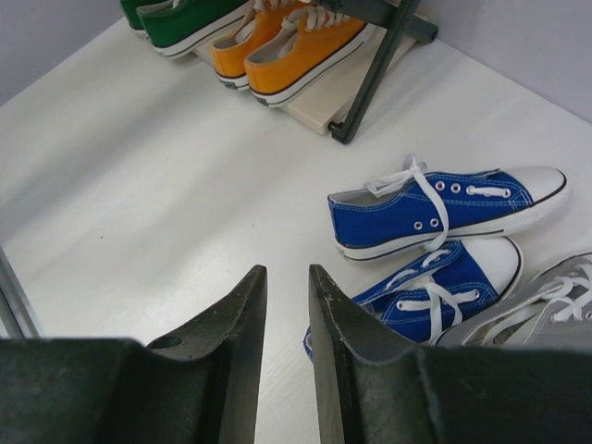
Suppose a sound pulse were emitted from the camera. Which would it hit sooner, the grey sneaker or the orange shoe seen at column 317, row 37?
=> The grey sneaker
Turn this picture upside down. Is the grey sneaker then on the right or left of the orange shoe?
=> Left
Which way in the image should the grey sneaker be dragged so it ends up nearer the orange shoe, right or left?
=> Left
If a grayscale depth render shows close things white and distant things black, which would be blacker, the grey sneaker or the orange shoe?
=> The orange shoe
